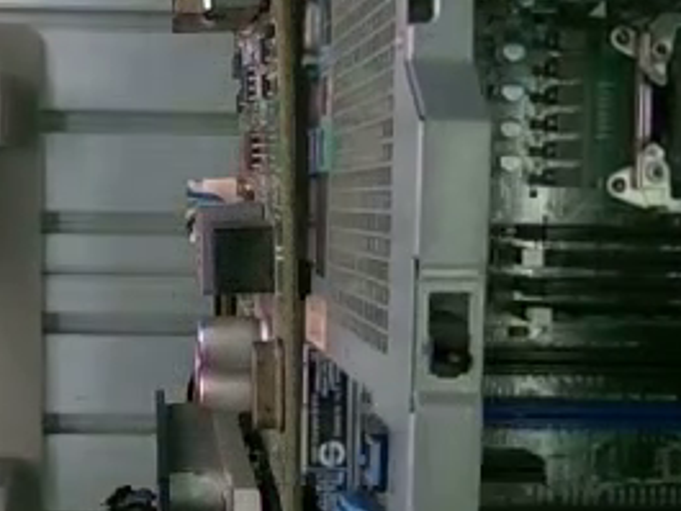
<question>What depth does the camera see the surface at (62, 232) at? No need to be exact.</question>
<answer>39 centimeters</answer>
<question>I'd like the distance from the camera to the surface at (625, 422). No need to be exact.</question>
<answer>41 centimeters</answer>
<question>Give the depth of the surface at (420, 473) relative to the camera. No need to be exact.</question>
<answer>24 centimeters</answer>
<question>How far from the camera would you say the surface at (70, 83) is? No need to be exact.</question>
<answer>38 centimeters</answer>
